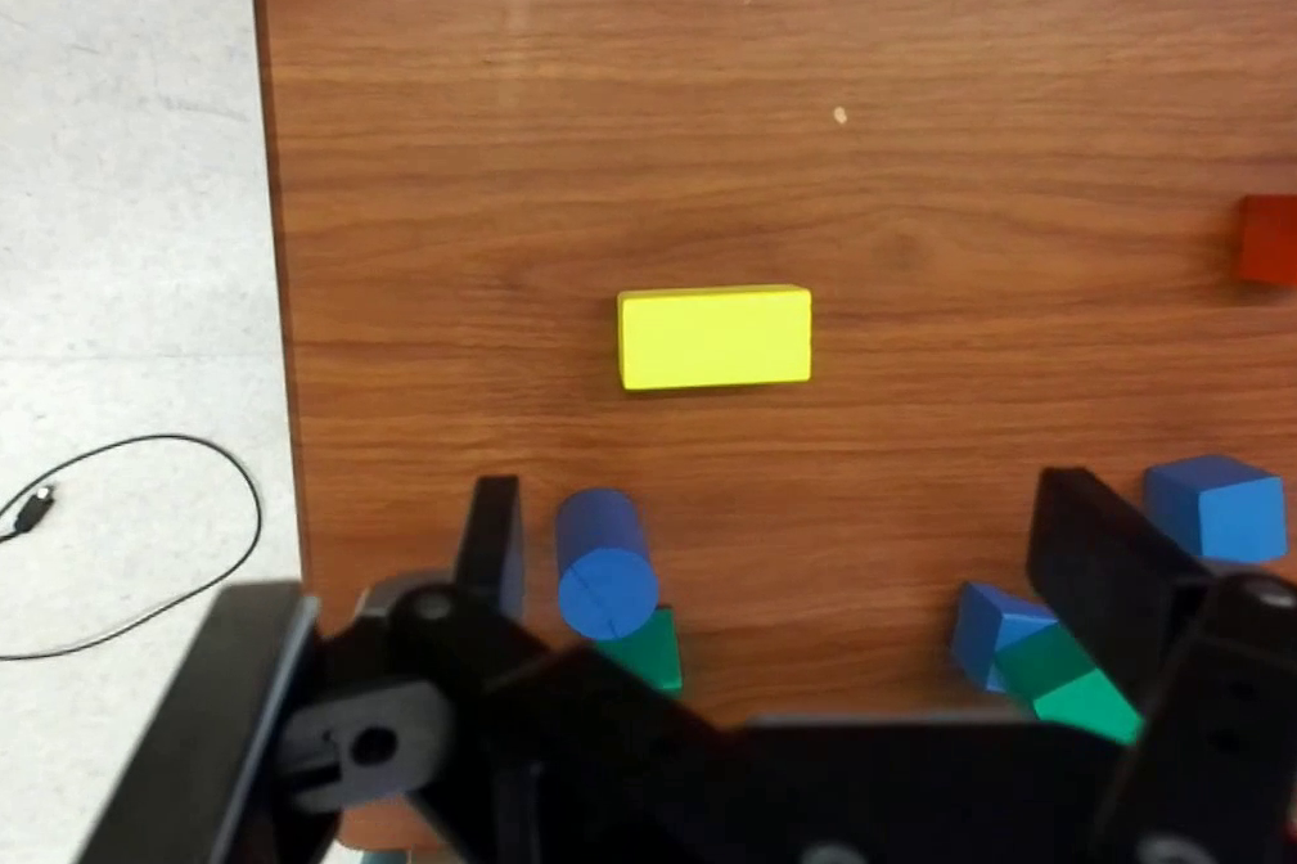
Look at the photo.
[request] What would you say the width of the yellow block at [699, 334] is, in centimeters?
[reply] Around 3.1 cm, I'd say.
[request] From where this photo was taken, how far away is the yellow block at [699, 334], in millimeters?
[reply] Around 303 mm.
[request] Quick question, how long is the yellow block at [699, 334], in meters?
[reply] My estimate is 0.061 m.
